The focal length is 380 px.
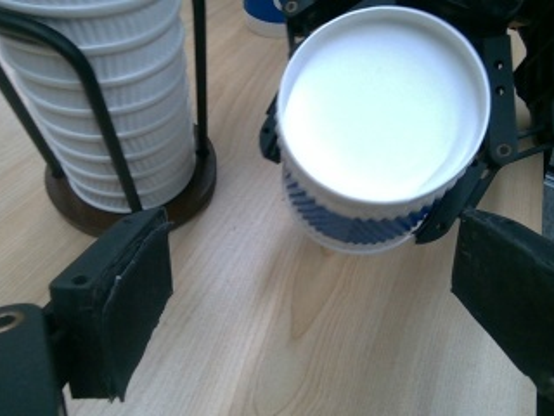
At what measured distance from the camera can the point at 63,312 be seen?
64mm

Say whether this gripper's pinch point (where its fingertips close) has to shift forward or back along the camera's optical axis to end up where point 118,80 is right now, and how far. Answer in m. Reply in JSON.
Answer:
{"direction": "forward", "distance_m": 0.038}

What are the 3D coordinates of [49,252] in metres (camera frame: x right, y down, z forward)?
(-0.132, 0.026, 0.214)

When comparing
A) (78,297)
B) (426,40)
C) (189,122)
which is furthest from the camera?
(189,122)

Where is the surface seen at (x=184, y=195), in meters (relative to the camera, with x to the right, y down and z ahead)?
(-0.058, -0.008, 0.235)

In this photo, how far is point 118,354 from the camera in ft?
0.226

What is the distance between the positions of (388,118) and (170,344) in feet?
0.510

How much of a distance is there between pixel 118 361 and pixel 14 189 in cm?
22.0

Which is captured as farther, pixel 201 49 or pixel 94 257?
pixel 201 49

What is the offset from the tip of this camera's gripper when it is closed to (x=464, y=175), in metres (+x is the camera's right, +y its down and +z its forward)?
(0.065, -0.020, 0.032)

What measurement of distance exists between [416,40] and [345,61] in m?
0.021

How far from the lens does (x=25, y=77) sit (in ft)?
0.504

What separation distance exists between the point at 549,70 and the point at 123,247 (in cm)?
16.4

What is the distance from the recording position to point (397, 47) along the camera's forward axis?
0.108m

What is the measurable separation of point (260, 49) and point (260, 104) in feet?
0.266

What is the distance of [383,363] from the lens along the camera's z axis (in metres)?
0.200

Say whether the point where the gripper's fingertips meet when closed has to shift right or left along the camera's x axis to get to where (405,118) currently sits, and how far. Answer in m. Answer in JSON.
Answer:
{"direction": "right", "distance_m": 0.028}

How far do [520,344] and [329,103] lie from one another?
7.4 cm

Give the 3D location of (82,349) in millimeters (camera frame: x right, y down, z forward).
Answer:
(-34, 25, 65)

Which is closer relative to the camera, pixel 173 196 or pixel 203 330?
pixel 203 330

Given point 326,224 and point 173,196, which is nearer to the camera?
point 326,224

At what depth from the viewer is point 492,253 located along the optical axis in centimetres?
8.2

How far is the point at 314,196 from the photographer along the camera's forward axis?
0.365ft

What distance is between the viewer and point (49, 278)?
20.5 cm

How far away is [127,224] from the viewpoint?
8.6 cm

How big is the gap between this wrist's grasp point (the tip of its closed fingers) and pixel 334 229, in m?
0.014

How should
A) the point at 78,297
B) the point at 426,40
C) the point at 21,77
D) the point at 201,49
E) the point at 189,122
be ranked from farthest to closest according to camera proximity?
the point at 189,122 > the point at 201,49 > the point at 21,77 > the point at 426,40 > the point at 78,297
